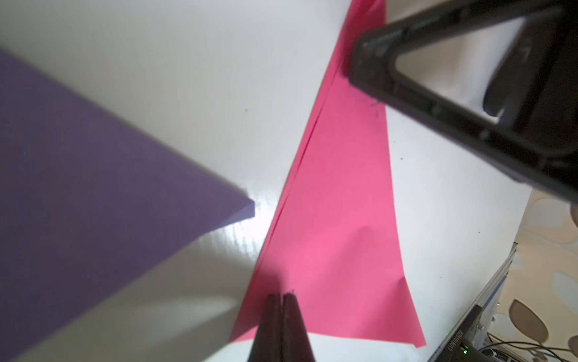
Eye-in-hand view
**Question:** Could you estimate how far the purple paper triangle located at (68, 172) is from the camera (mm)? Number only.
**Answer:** 47

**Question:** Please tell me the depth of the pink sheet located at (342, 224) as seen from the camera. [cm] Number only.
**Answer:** 11

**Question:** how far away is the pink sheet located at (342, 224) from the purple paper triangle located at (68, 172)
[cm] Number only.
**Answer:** 10

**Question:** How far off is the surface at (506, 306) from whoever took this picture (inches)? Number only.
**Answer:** 22

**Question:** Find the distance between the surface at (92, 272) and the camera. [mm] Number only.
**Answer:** 55

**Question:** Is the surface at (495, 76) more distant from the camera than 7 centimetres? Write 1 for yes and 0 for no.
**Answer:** 1

